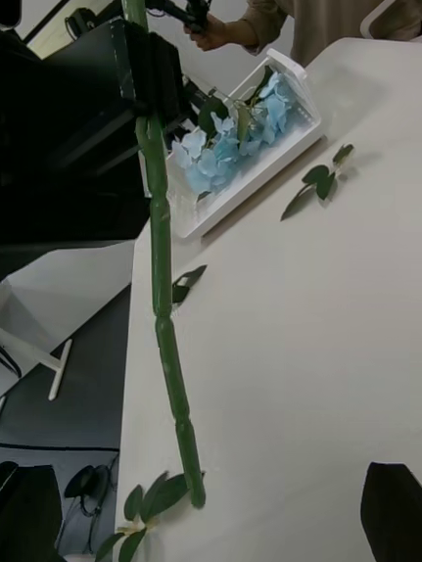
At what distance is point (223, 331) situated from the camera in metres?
0.559

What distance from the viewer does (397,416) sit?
320 mm

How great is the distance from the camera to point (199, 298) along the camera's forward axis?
665 mm

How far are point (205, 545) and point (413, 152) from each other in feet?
1.697

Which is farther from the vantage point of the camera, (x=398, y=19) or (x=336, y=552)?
(x=398, y=19)

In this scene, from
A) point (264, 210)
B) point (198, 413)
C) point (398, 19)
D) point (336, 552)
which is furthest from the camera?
point (398, 19)

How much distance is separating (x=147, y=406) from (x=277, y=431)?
0.833 ft

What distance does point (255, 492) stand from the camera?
1.212 feet

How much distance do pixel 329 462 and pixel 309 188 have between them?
42.1 centimetres

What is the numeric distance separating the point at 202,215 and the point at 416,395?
23.70 inches

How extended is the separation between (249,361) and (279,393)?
7.2 centimetres

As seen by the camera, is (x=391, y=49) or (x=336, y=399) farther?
(x=391, y=49)

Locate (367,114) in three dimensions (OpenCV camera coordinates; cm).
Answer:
(25.2, -26.9, 62.6)

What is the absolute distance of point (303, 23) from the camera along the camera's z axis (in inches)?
45.38

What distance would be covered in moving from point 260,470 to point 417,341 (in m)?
0.194

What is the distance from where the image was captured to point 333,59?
2.820 feet

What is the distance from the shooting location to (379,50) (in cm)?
72.8

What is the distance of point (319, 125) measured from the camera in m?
0.642

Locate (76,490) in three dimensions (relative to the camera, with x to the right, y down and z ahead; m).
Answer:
(-0.669, 1.043, 1.873)

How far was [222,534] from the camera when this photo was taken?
36.8 centimetres

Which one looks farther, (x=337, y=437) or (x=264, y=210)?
(x=264, y=210)

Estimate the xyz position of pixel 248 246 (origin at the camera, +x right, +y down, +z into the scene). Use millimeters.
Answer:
(62, -58, 652)

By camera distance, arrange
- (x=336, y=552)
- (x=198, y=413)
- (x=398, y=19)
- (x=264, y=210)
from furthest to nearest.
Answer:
(x=398, y=19)
(x=264, y=210)
(x=198, y=413)
(x=336, y=552)
